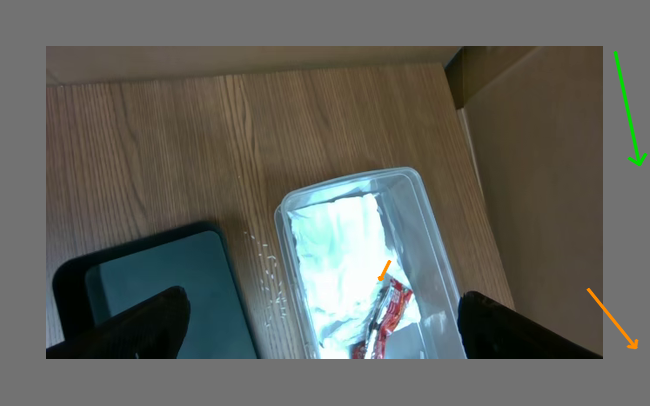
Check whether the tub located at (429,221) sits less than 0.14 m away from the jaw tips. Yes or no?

no

